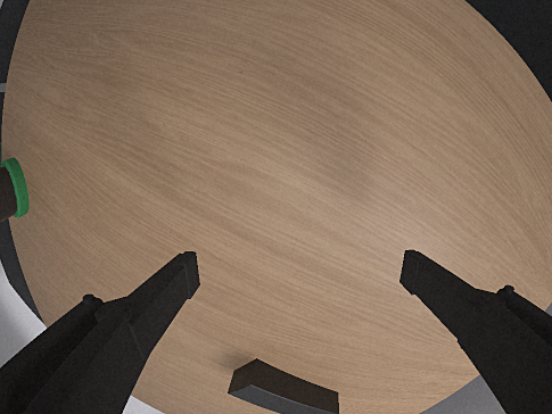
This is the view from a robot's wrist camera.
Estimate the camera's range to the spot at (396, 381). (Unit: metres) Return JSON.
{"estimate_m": 0.221}

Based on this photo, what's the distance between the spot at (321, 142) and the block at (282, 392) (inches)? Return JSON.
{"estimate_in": 9.8}

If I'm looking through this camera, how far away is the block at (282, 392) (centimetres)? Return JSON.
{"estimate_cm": 19.8}

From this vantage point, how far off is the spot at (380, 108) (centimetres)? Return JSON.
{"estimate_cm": 12.3}

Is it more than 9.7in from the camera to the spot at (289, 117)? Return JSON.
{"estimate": false}

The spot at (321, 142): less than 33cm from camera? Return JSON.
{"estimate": true}

